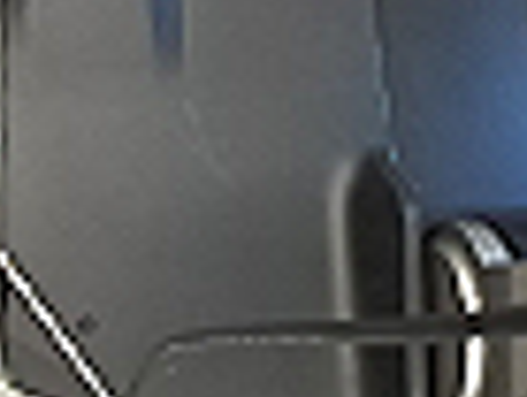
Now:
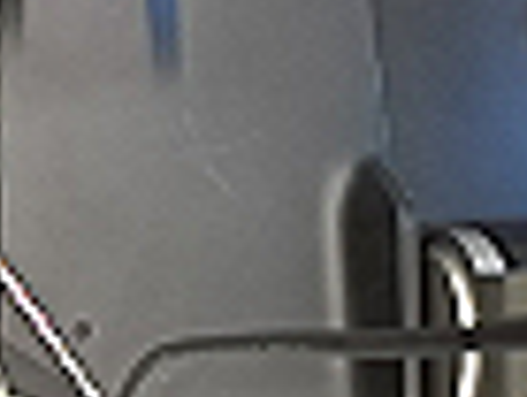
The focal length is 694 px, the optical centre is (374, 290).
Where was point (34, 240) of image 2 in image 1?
[39, 237]
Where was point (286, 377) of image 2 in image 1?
[292, 371]
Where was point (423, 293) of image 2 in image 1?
[428, 284]
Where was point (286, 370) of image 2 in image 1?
[292, 363]
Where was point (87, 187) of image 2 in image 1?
[92, 181]
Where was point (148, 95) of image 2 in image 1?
[152, 89]
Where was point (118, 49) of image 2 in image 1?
[121, 43]
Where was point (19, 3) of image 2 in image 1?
out of view
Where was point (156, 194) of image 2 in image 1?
[160, 189]
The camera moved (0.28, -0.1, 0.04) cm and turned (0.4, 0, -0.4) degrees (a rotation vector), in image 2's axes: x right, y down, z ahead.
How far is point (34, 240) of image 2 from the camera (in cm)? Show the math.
In image 1: (39, 237)
Lens distortion: small
Without the rotation = (39, 237) rotated by (-0.4, 0, 0.4) degrees = (40, 240)
Parallax in x = 40 - 34 = 6 px, too small to triangulate
Depth by eye: about 37.3 cm
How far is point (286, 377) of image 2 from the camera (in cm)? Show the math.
In image 1: (292, 371)
Lens distortion: small
Without the rotation = (292, 371) rotated by (-0.4, 0, 0.4) degrees = (291, 375)
Parallax in x = 291 - 286 = 5 px, too small to triangulate
Depth by eye: about 39.5 cm
